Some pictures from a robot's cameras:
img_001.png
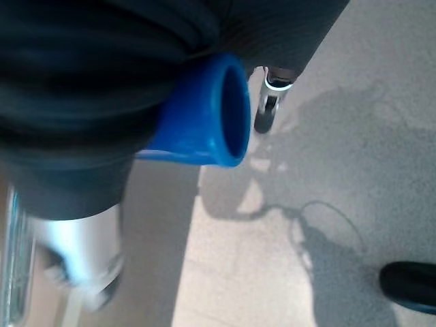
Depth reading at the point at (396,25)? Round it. 44 centimeters
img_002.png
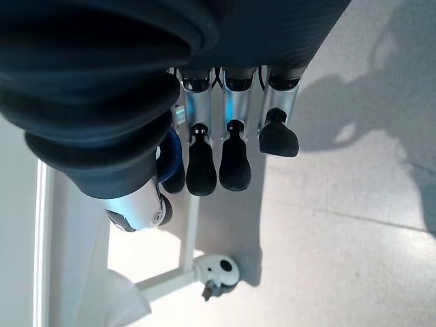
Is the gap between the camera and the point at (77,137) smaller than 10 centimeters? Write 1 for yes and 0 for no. 1
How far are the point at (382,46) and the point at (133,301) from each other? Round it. 72 centimeters
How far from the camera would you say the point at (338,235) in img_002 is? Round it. 49 centimeters
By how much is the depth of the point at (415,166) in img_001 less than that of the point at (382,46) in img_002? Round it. 7 centimeters
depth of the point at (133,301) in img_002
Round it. 42 centimeters
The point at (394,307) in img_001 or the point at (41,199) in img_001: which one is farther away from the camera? the point at (394,307) in img_001
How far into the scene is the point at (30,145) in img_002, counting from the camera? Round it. 7 centimeters
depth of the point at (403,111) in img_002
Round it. 42 centimeters
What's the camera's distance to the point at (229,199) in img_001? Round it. 49 centimeters
